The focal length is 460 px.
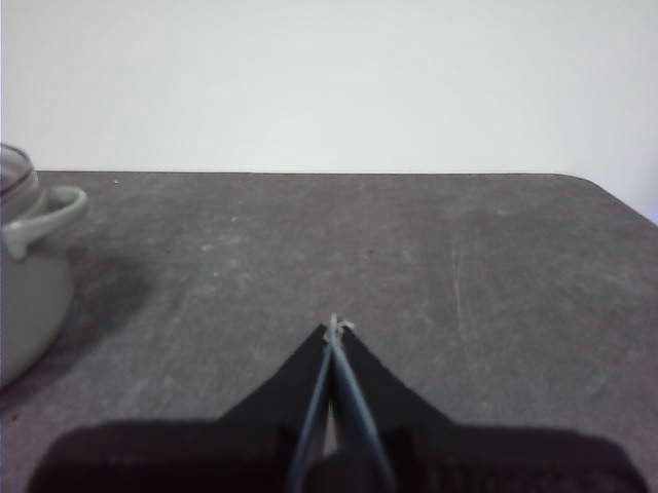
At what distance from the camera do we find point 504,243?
53.1cm

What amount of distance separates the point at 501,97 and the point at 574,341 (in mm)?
444

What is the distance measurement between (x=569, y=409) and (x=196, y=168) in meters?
0.625

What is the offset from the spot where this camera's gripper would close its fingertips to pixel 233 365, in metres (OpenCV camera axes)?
(-0.077, 0.064, 0.214)

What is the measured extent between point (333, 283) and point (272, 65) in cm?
38.8

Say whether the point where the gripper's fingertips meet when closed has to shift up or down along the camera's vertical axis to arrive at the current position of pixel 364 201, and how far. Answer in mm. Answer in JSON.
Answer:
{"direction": "up", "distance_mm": 87}

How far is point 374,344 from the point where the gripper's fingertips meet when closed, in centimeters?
24.3

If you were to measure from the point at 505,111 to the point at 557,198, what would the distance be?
0.156 metres

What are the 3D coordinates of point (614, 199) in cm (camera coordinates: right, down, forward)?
(39.1, -6.4, 65.9)

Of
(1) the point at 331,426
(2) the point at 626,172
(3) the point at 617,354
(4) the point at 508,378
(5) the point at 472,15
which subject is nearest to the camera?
(1) the point at 331,426

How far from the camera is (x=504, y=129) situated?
0.720 meters

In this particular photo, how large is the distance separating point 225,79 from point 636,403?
2.071 ft

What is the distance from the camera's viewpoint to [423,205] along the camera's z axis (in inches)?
24.82

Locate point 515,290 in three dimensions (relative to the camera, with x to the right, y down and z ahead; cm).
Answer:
(17.0, 4.3, 44.2)

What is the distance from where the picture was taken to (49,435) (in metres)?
0.289

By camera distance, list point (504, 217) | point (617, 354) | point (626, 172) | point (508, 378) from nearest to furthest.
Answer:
point (508, 378), point (617, 354), point (504, 217), point (626, 172)

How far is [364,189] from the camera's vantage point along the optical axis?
0.688 m

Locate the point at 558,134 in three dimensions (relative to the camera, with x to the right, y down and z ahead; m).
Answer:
(0.343, -0.173, 0.722)

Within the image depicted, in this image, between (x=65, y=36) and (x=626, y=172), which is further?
(x=626, y=172)

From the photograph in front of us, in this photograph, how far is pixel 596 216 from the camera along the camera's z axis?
0.606m

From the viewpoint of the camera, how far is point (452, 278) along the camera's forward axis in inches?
18.10

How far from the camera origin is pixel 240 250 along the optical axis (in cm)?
51.2

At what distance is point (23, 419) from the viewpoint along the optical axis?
300 millimetres

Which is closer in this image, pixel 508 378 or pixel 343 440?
pixel 343 440

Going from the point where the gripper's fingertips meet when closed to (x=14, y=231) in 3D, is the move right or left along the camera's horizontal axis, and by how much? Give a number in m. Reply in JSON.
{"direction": "left", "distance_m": 0.200}

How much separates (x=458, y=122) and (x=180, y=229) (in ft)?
1.442

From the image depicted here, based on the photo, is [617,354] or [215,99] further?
[215,99]
